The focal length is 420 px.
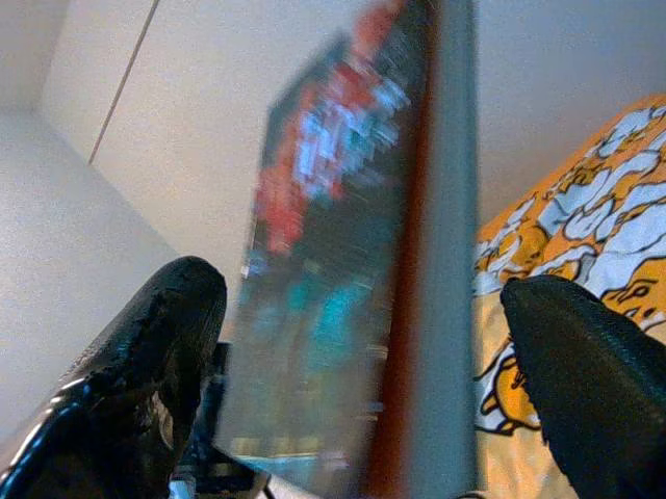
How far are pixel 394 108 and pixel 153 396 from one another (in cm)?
13.2

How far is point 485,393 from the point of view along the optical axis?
0.53 metres

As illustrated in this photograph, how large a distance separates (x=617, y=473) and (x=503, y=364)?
513mm

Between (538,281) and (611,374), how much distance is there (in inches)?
1.19

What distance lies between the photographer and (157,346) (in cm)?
6.7

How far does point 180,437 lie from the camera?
7.2 centimetres

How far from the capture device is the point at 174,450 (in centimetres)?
7.0

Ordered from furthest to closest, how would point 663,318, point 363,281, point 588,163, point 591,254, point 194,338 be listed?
point 588,163, point 591,254, point 663,318, point 363,281, point 194,338

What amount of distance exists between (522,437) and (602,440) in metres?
0.43

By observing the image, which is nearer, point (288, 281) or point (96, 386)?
point (96, 386)

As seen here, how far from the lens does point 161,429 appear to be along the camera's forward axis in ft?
0.22

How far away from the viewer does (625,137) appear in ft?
3.16

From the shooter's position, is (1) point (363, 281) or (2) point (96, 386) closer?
(2) point (96, 386)

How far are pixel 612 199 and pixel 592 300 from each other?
2.769 feet

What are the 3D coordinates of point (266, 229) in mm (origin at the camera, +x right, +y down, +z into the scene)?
(-36, -10, 233)

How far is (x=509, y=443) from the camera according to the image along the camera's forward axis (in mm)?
447

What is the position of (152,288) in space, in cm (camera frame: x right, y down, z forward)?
(-3.5, 0.8, 8.2)

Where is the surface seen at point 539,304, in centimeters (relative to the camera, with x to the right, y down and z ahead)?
(4.4, 1.2, 8.8)

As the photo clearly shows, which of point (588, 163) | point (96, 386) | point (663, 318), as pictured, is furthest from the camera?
point (588, 163)

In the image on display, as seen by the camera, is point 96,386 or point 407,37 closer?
point 96,386

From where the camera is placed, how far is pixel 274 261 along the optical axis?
0.695ft

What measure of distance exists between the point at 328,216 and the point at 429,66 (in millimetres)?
70

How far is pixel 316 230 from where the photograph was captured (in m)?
0.18
